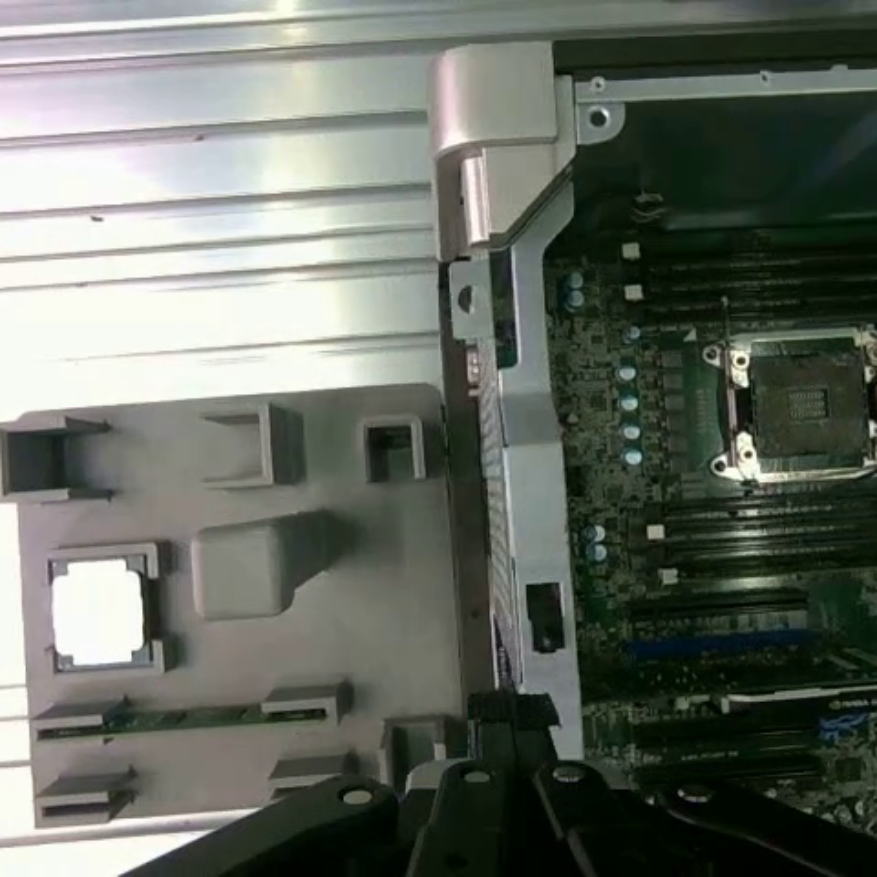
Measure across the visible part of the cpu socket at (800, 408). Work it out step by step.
Physical size ≈ 7.3 cm
Edges: (795, 334), (805, 479)
Apparent size = sqrt((805 - 795)^2 + (479 - 334)^2) = 145 px
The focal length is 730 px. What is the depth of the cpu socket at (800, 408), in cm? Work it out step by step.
Distance = focal length * physical size / apparent size = 730 * 7.3 / 145 = 36.8 cm
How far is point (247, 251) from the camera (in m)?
0.378
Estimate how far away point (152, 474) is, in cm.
36.6
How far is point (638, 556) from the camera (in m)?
0.354
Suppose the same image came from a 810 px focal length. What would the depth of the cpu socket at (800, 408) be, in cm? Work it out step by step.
Distance = focal length * physical size / apparent size = 810 * 7.3 / 145 = 40.8 cm
